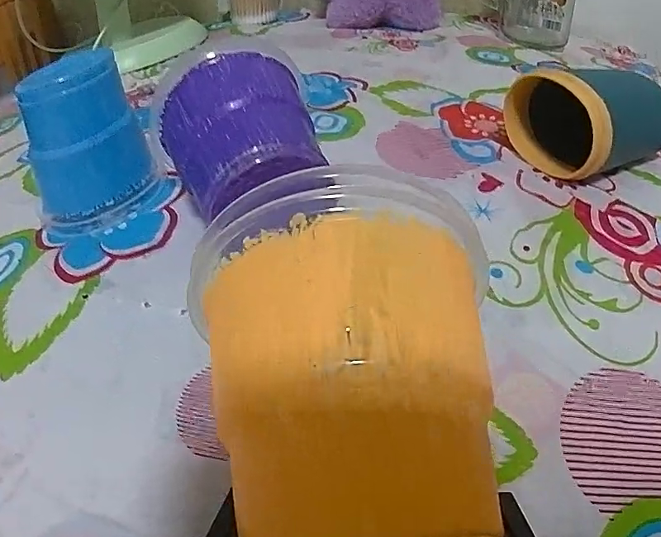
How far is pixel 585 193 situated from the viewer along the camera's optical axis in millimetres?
245

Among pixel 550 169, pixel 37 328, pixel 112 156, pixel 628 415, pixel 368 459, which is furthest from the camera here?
pixel 550 169

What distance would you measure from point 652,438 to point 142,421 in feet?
0.558

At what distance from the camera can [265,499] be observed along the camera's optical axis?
3.22 inches

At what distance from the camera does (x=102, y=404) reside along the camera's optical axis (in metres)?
0.160

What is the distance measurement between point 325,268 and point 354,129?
0.737 feet

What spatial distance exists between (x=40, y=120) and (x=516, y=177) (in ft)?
0.788

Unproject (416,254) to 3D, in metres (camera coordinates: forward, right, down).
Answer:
(0.096, 0.016, -0.003)

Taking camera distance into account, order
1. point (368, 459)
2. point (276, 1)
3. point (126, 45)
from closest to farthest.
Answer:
1. point (368, 459)
2. point (126, 45)
3. point (276, 1)

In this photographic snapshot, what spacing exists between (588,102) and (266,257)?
7.91 inches

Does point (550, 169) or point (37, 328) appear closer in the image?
point (37, 328)

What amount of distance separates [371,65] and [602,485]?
361 millimetres

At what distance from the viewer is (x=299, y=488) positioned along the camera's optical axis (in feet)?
0.260

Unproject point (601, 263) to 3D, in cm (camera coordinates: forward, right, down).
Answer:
(20.2, 11.8, -0.6)

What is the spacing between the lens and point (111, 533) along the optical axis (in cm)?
12.4

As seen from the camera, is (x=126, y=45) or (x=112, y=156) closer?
(x=112, y=156)

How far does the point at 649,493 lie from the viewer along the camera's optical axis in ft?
0.400

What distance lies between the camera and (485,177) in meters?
0.255

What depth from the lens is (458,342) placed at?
0.092 meters

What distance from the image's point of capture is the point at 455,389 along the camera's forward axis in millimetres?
87

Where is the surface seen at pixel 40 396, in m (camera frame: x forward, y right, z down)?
(0.163, -0.110, 0.042)

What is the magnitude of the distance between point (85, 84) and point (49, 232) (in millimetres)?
83

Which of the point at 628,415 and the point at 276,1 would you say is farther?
the point at 276,1
